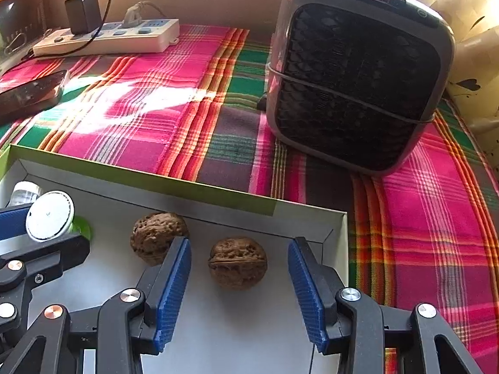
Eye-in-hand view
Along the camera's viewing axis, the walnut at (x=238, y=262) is 122 mm out.
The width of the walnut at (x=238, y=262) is 29 mm.
